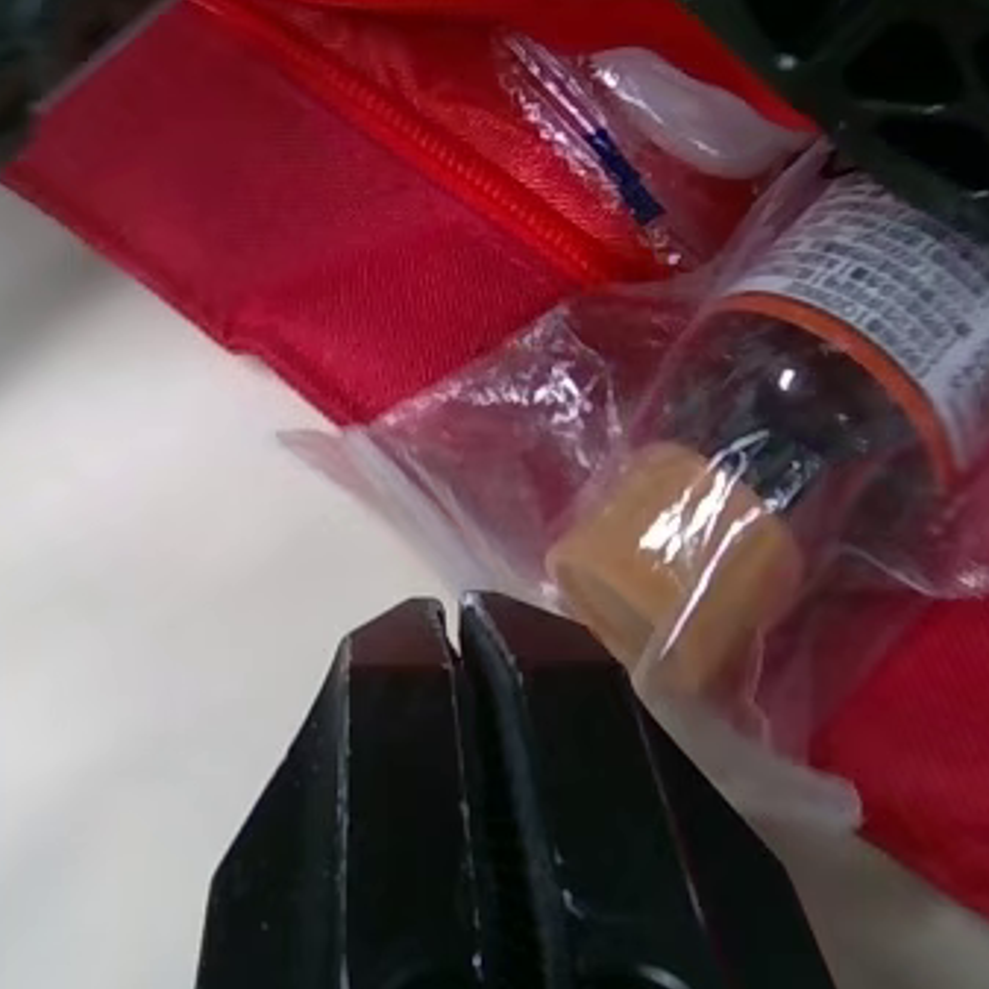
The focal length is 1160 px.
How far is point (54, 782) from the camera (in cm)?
13.5
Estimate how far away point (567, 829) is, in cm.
6.6
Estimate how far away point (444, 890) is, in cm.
6.2
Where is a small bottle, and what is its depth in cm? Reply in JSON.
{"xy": [881, 344], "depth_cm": 10.7}
